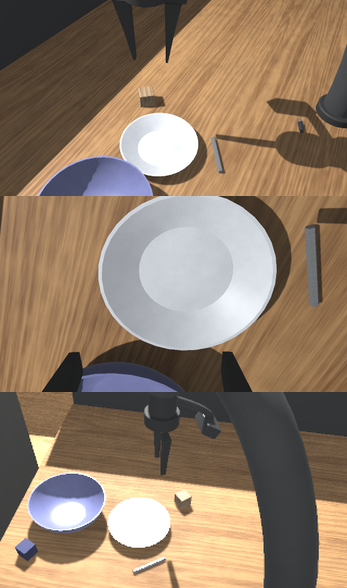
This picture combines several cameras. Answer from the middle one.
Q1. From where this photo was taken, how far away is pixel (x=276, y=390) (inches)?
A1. 15.1in

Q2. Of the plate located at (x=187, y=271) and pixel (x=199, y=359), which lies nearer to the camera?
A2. The plate located at (x=187, y=271)

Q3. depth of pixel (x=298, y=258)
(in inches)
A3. 11.9in

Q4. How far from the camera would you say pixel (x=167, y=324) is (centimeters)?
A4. 32.3cm

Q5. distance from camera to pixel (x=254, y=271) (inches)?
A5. 11.5in

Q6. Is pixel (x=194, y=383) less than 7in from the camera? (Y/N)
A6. N

